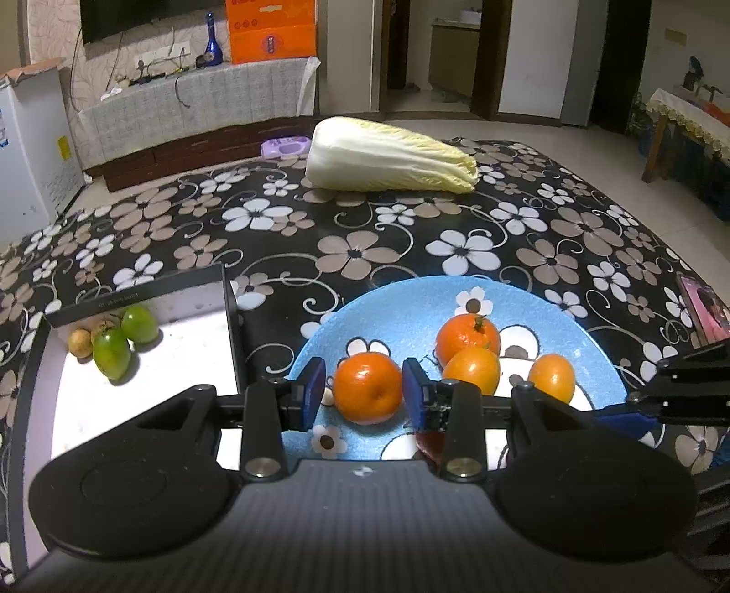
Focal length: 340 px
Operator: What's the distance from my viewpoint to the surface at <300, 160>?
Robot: 46.3 cm
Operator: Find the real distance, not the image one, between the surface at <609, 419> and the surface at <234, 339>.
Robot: 20.0 cm
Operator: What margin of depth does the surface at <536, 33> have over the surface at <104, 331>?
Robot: 165.8 cm
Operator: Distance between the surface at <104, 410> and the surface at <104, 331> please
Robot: 5.6 cm
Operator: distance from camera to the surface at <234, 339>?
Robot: 18.4 cm
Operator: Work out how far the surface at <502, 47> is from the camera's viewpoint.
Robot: 189.5 cm
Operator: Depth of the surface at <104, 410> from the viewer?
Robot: 17.3 cm
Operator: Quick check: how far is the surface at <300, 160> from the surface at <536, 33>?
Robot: 267.5 cm
